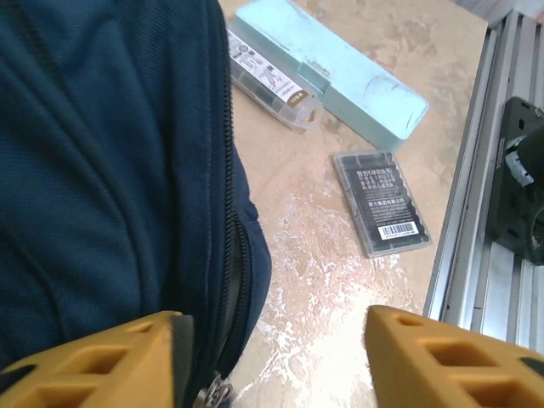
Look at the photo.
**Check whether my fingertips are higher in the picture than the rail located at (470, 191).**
no

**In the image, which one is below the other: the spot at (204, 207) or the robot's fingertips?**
the robot's fingertips

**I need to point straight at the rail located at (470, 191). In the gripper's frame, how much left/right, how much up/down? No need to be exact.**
18 cm to the right, 6 cm down

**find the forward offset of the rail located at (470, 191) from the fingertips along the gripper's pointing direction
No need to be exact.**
22 cm

